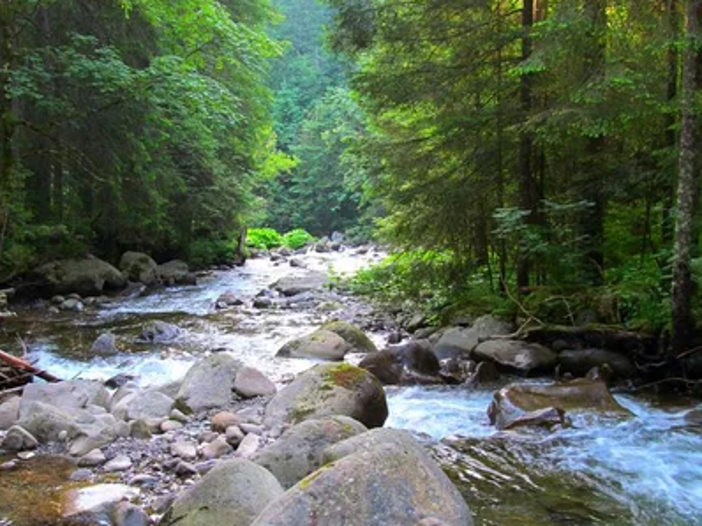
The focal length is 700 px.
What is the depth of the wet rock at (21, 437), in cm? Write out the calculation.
Opposite edges: (1, 442), (38, 442)
True size ≈ 35.6 cm
Size in the image = 38 − 1 = 37 px
Depth = focal length × true size / size in the image = 700 × 35.6 / 37 = 673.5 cm
